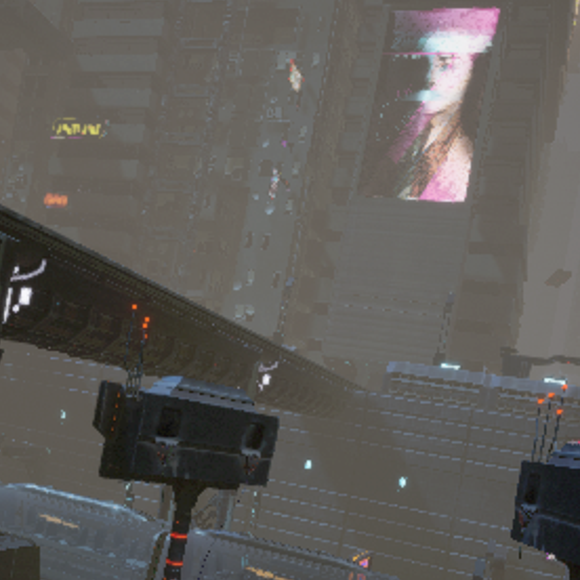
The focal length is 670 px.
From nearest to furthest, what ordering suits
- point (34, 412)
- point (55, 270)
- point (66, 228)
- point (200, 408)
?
1. point (200, 408)
2. point (55, 270)
3. point (34, 412)
4. point (66, 228)

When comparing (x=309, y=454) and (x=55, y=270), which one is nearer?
(x=55, y=270)

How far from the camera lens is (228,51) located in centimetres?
6084

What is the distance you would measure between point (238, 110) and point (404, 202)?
17.5m

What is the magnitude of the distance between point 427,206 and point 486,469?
74.7 feet

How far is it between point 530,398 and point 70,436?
96.9ft

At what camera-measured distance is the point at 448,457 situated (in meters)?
35.6

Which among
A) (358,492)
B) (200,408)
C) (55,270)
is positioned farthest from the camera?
(358,492)

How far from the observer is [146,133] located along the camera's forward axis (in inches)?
2381

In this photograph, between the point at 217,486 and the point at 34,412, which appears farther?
the point at 34,412

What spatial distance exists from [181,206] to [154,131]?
6382 millimetres

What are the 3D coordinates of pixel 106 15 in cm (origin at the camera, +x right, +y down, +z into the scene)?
(-1567, -2253, 6483)

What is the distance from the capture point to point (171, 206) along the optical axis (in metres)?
61.2

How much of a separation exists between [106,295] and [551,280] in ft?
240

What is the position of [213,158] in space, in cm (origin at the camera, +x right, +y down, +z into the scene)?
(-640, -1040, 6096)

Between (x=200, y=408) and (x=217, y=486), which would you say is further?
(x=217, y=486)

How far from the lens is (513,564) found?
3296cm

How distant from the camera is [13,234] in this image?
14.9 m

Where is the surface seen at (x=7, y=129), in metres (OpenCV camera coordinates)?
(-30.95, -16.57, 80.58)

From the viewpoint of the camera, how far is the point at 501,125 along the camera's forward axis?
54.9m

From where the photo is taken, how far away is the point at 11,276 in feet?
50.1

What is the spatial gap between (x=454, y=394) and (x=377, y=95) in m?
29.5

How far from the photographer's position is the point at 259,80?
61050 mm
